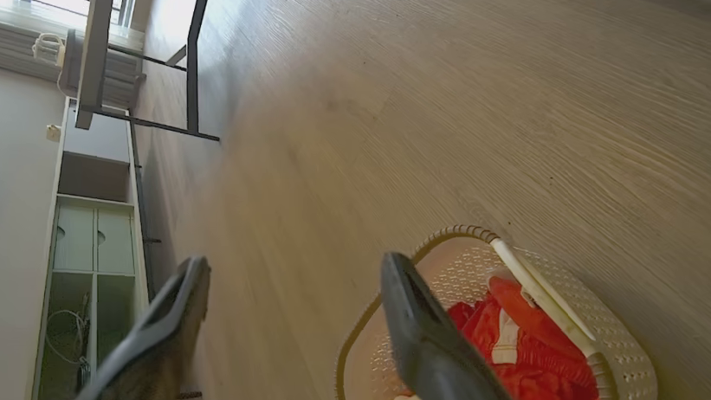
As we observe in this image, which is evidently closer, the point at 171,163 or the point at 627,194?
the point at 627,194

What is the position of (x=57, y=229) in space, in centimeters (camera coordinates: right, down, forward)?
(-115.6, 11.8, 150.8)

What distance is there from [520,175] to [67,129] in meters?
2.244

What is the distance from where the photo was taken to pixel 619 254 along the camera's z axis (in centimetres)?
45.7

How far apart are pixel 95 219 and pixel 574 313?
1805 mm

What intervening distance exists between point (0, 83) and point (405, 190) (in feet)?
10.833

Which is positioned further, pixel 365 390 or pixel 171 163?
pixel 171 163

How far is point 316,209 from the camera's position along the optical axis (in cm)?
91.7

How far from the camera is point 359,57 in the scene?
0.864m

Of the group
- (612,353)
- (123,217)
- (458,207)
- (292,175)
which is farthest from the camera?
(123,217)

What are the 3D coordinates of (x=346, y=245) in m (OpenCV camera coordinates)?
(-0.018, 0.085, 0.812)

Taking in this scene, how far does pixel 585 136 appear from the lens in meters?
0.500

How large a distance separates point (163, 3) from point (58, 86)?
3.055 ft

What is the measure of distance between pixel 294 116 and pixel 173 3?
1972mm

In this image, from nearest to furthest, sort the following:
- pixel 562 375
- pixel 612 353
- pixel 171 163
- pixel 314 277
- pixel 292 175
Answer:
1. pixel 612 353
2. pixel 562 375
3. pixel 314 277
4. pixel 292 175
5. pixel 171 163

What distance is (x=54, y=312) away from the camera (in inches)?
55.05

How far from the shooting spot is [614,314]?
0.451m

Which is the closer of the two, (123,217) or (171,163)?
(123,217)

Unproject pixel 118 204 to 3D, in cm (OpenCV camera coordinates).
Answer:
(-105.0, 2.2, 176.5)

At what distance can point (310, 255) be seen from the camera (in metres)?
0.908

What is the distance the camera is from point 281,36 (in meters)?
1.182

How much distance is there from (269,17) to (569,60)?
0.973 meters

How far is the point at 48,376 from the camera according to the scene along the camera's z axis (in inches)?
50.38
